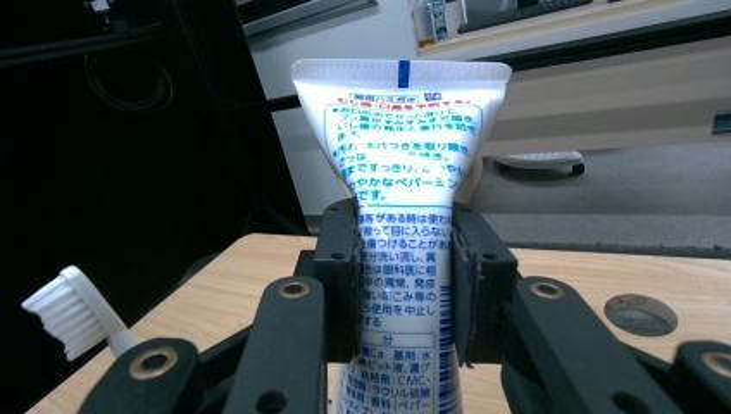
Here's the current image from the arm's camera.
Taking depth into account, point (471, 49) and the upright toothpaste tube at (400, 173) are 43.9 in apart.
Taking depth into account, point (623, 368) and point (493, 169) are 76.4 in apart.
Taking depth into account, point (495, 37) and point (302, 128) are 30.4 in apart.
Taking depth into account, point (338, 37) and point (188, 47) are 20.0 in apart.
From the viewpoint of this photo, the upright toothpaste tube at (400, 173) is 3.7 in away.
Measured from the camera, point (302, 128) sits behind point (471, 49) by 16.5 in.
